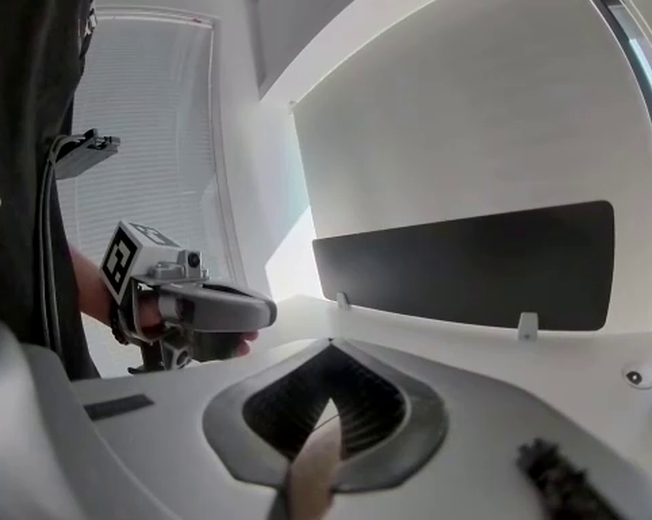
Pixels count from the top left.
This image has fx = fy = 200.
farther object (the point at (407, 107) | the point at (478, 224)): point at (407, 107)
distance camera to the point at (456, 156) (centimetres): 46
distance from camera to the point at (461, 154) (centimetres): 45
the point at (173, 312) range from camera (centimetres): 16
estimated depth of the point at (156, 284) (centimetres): 17
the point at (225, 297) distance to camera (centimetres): 16
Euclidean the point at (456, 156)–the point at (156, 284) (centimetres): 68
